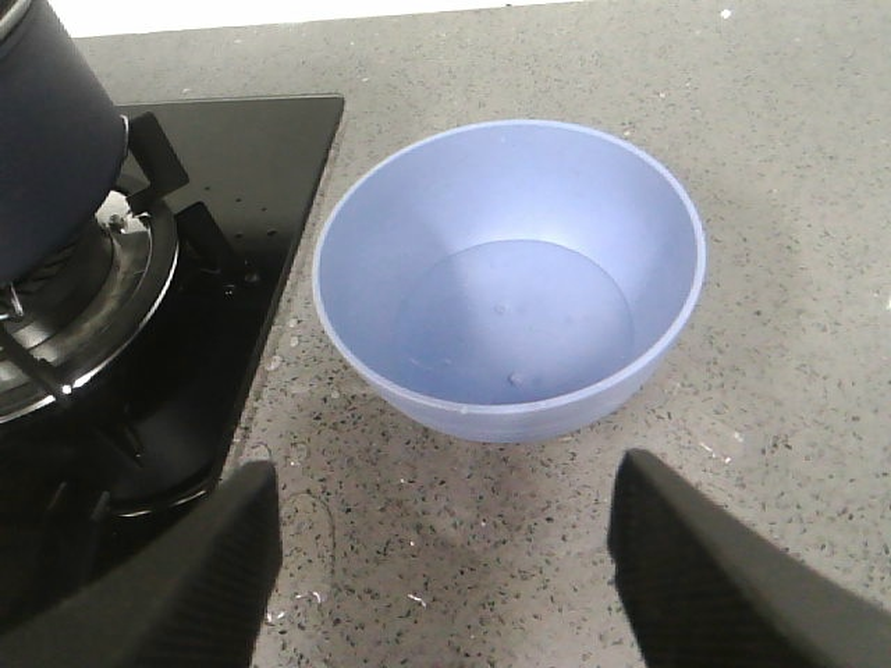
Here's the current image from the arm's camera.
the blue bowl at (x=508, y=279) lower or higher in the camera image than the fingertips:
Higher.
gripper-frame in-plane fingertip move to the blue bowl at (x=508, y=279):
3.1 cm to the right and 2.6 cm down.
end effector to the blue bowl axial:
21.6 cm.
